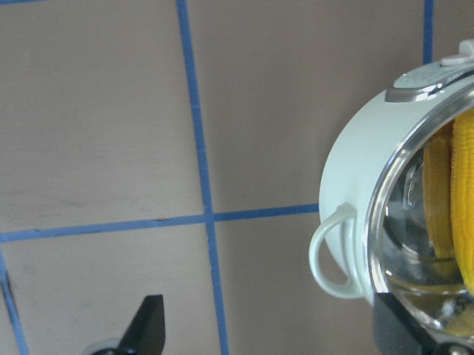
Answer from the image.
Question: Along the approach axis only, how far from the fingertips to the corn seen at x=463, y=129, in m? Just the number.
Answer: 0.115

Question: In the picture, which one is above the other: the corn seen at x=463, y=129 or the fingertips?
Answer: the corn seen at x=463, y=129

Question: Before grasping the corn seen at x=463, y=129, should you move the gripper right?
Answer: yes

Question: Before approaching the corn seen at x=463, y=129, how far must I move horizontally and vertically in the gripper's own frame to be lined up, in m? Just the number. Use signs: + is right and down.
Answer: 0.163, -0.085

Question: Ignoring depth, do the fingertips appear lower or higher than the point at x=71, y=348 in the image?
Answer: higher

